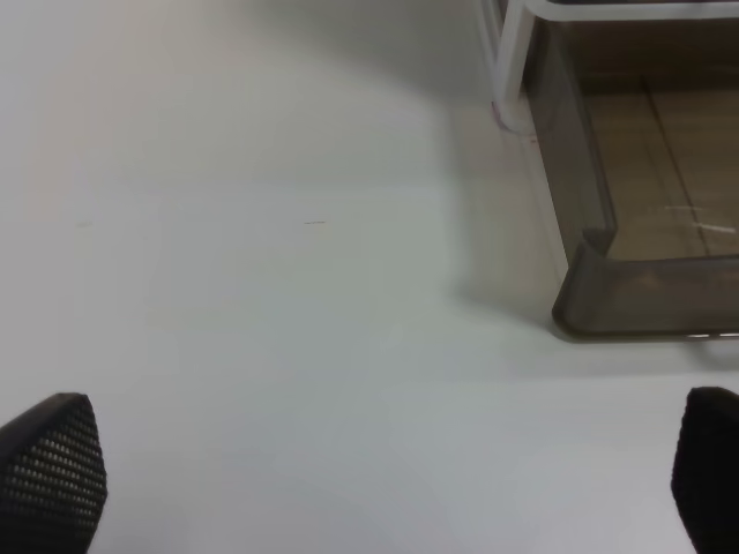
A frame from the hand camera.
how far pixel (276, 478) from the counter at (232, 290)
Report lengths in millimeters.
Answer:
92 millimeters.
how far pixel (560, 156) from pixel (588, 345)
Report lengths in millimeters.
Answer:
95 millimeters.
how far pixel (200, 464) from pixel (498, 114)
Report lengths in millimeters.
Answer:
247 millimeters.
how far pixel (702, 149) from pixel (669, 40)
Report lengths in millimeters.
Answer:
64 millimeters.
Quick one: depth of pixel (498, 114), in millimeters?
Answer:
397 millimeters.
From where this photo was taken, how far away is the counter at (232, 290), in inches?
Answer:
13.2 inches.
